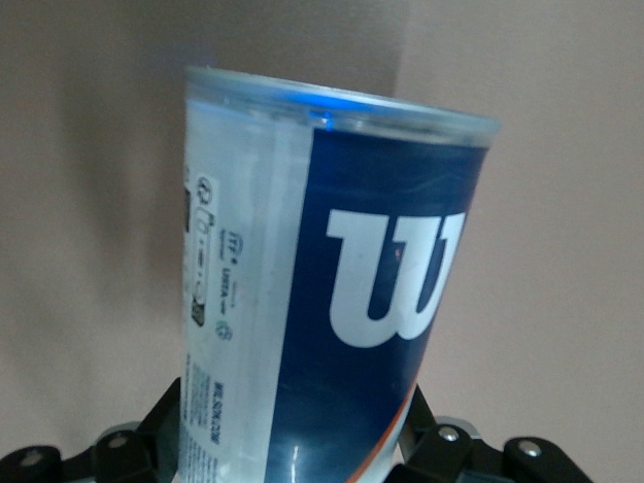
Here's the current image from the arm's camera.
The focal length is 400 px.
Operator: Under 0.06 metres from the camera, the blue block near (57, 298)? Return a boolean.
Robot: I can't tell, because I don't see any blue block.
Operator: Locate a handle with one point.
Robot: This photo doesn't show any handle.
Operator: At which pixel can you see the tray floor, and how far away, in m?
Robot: The camera can't see the tray floor from here.
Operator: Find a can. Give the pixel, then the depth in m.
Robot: (330, 295), 0.089 metres
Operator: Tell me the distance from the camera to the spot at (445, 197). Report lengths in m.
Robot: Approx. 0.090 metres.
